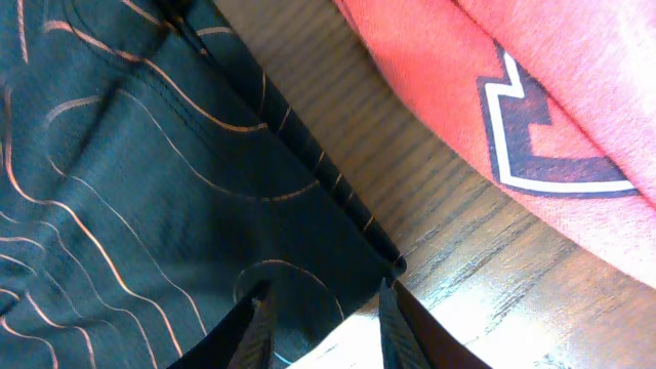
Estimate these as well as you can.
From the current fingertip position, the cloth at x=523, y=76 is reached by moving 55 millimetres right, 60 millimetres up and 25 millimetres forward.
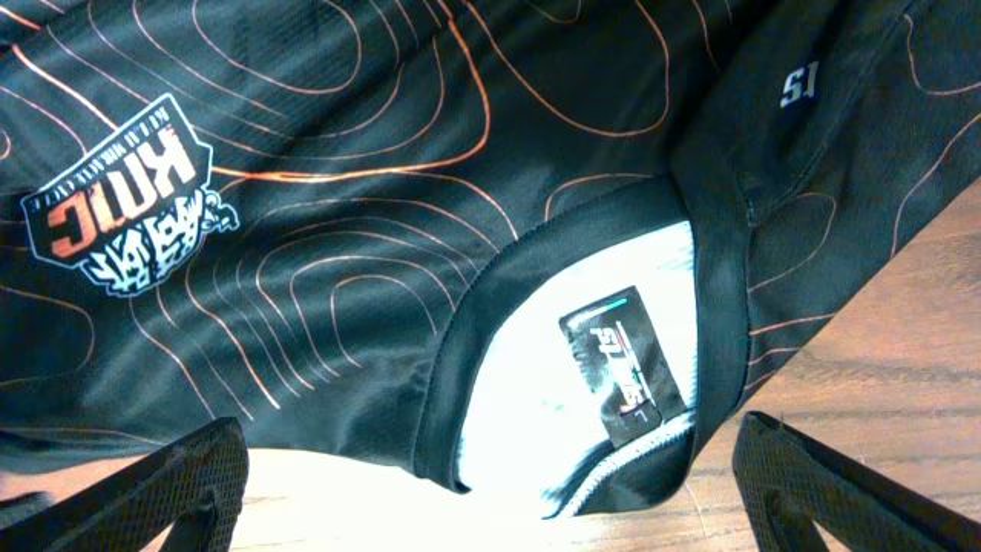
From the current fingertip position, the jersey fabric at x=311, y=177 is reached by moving 62 millimetres left, 30 millimetres up and 101 millimetres forward.
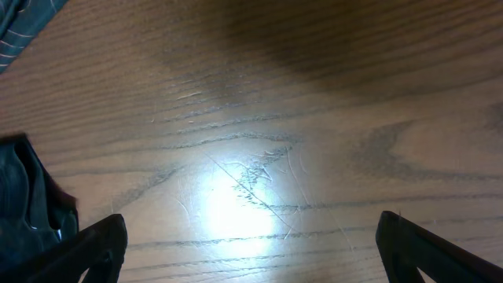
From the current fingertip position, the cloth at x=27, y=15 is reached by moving 144 millimetres left, 77 millimetres up and 109 millimetres forward.
